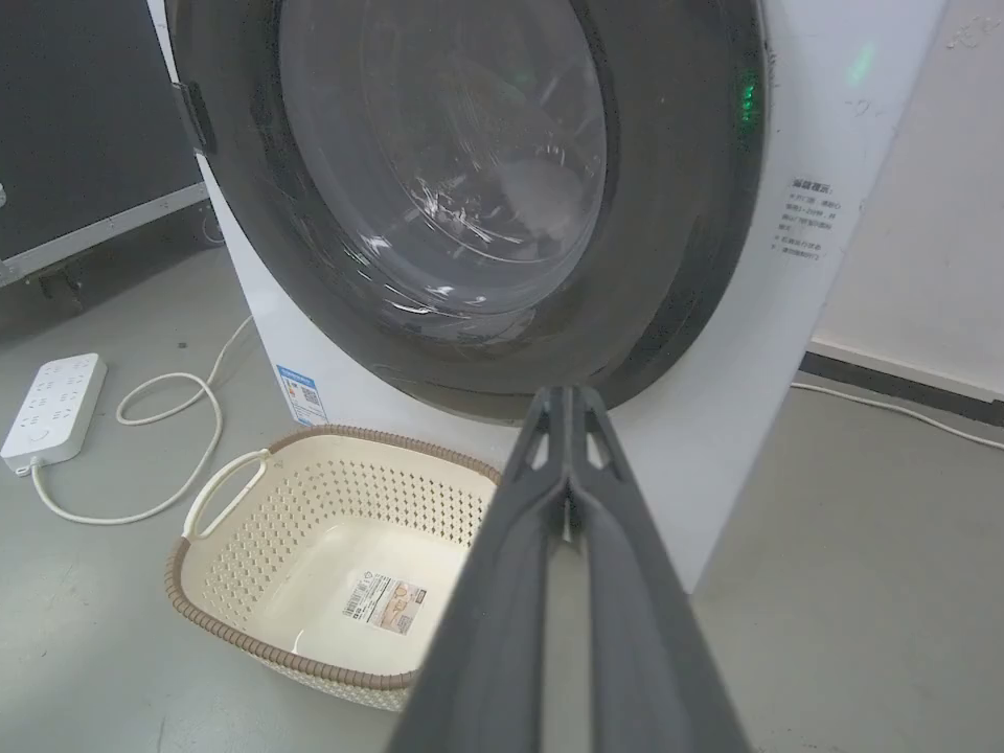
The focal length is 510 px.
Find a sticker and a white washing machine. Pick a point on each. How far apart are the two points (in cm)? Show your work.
Sticker: pixel (383, 605), depth ≈ 58.1 cm
White washing machine: pixel (541, 186), depth ≈ 41.2 cm
Difference in the image plane ≈ 45.5 cm
Depth difference = 58.1 - 41.2 = 16.9 cm
Straight-line distance = √(difference in the image plane² + depth difference²) = √(45.5² + 16.9²) = 48.5 cm
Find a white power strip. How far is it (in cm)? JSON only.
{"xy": [48, 430], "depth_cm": 73.5}
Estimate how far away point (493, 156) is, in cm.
41.9
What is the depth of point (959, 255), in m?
0.730
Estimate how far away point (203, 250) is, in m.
1.254
